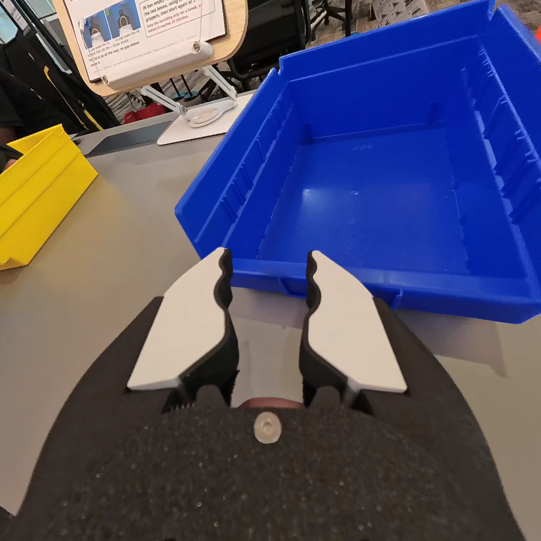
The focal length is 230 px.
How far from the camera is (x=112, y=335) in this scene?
0.243m

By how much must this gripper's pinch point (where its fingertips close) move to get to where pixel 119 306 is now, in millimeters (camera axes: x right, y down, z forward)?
(-174, 52, 120)

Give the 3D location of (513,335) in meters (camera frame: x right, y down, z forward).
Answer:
(0.158, 0.042, 0.148)

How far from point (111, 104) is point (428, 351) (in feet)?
19.052

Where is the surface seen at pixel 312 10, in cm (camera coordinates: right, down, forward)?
(58.5, -366.8, 319.6)

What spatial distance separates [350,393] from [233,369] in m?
0.039

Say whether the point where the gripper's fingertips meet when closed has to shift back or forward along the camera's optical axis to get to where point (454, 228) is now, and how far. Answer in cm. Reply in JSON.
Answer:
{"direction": "forward", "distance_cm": 5.6}

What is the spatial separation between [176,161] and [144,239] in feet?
0.683

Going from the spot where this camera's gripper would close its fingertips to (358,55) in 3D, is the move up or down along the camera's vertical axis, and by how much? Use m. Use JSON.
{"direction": "up", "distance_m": 0.240}

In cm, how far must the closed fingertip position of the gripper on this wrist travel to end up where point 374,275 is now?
6.6

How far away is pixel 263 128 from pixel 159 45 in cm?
28.8

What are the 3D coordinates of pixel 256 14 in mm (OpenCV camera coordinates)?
(-77, -1449, 1283)

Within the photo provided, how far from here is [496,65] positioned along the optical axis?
0.595ft

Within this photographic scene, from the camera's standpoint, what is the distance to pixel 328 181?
28.4 cm

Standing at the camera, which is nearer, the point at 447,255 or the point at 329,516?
the point at 329,516

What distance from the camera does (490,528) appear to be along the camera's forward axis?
40 millimetres

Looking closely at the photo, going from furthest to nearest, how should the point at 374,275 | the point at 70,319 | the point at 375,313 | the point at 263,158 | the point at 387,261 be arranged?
the point at 70,319 > the point at 263,158 > the point at 387,261 > the point at 374,275 > the point at 375,313

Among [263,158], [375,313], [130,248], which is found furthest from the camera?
[130,248]

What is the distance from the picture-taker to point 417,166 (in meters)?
0.255

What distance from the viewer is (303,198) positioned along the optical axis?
0.915ft

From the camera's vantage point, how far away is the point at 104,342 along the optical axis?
24.0 cm

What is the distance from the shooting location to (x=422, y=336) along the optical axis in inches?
6.38

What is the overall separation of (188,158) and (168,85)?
436.0cm

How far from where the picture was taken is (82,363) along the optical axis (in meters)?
0.232

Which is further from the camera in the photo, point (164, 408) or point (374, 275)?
point (374, 275)

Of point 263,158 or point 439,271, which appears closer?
point 439,271

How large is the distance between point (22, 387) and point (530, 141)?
46.7cm
